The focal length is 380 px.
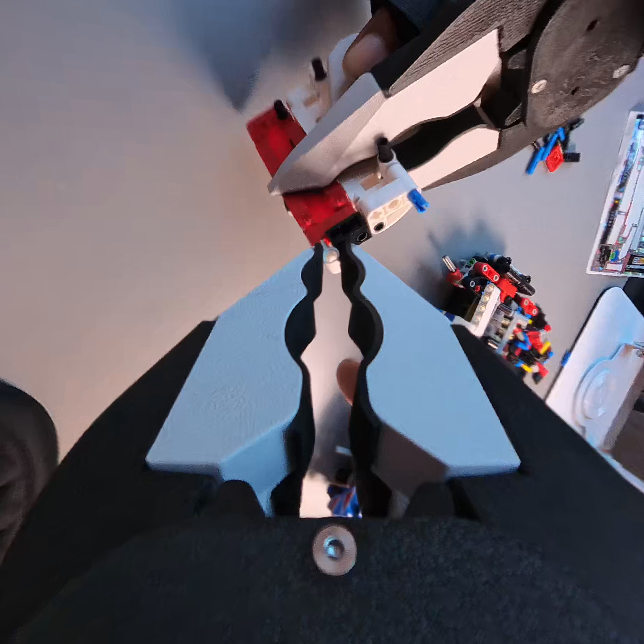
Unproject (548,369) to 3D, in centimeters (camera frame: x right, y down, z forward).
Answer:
(24.3, 4.7, 40.3)

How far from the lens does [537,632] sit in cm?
4.6

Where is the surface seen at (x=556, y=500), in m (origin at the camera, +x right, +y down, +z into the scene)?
(0.037, 0.027, 0.061)

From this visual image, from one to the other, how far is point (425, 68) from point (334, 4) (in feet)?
0.418

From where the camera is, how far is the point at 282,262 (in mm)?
236

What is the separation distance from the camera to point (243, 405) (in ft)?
0.251

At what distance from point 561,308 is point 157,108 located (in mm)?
397

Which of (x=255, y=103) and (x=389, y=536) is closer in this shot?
(x=389, y=536)

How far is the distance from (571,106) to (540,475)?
164mm

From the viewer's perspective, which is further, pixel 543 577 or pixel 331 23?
pixel 331 23

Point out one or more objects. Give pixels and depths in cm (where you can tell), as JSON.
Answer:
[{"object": "small black connector", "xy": [347, 233]}, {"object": "red block", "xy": [276, 145], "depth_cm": 17.1}, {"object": "instruction sheet", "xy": [643, 199], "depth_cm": 38.3}, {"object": "partly built model", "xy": [501, 317], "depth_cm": 29.0}]

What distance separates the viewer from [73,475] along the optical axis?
0.066m

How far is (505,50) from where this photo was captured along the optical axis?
120 mm

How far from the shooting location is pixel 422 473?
2.70 inches

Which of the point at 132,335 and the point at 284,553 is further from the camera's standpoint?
the point at 132,335

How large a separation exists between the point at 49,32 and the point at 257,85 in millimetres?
91

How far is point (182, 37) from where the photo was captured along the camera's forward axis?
0.175 m

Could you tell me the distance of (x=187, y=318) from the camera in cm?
22.2
